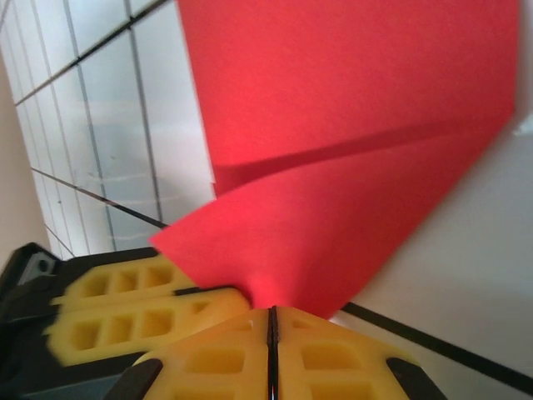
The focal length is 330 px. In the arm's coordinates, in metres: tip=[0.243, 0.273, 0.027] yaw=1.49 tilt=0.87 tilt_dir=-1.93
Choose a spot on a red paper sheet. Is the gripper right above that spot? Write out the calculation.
Red paper sheet: pixel (348, 110)
Where the gripper would land: (297, 311)
Gap right in the picture: about 0.013 m
Gap up in the picture: about 0.057 m
Picture right, in the arm's axes = (cos(yaw), sin(yaw)) = (cos(1.49), sin(1.49)) = (0.081, 0.997)
Picture up, in the arm's axes = (-sin(yaw), cos(yaw)) = (-0.997, 0.081)
Move = gap right * picture right + gap up * picture up = 0.013 * (0.081, 0.997) + 0.057 * (-0.997, 0.081) = (-0.056, 0.018) m
New position = tip + move = (0.243, 0.273) + (-0.056, 0.018) = (0.187, 0.291) m
Distance to move = sqrt((-0.056)^2 + 0.018^2) = 0.059 m
Lined up (within 0.02 m)? 0.059 >= 0.02, so no
